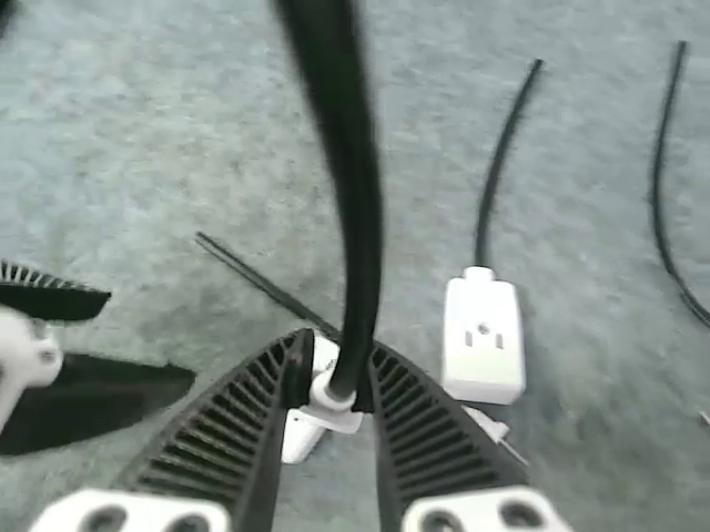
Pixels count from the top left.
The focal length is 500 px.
Query: How much distance lies between point (x=66, y=92) and the small white plug @ (x=330, y=395), point to point? Tell me briefly.
Result: Approximately 28.9 cm.
Query: Find the distance between point (x=497, y=310) and the camera. Tell me briefly.
Result: 20.9 cm from the camera.
Query: Is point (x=690, y=146) or the small white plug @ (x=330, y=395) the nearer one? Tell me briefly.
Result: Pretty sure it's the small white plug @ (x=330, y=395).
Query: Give me the direct distance from point (x=683, y=278) to point (x=671, y=311). Tell me briefly.
Result: I get 1.8 cm.
Query: Depth reading at point (x=107, y=213)? Tell me briefly.
Result: About 26.8 cm from the camera.
Query: depth from camera for point (x=17, y=94)
Tell me briefly.
Result: Somewhere near 30.8 cm.
Query: need distance point (x=497, y=310) to point (x=107, y=213)
Tell me briefly.
Result: The distance is about 20.7 cm.
